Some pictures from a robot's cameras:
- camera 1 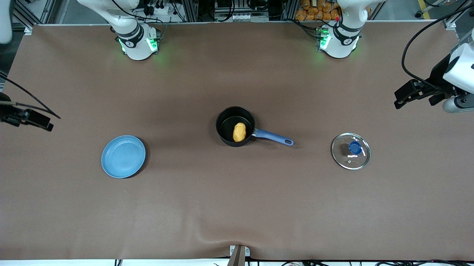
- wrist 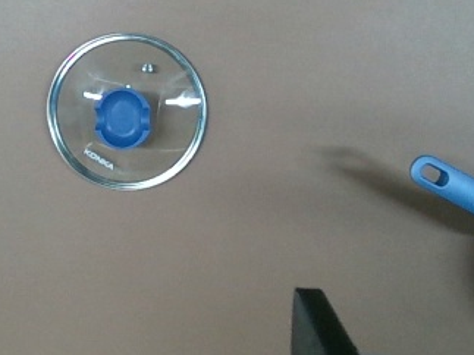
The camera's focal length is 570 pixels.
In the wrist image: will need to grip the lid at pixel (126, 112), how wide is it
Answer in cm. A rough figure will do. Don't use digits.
seventeen centimetres
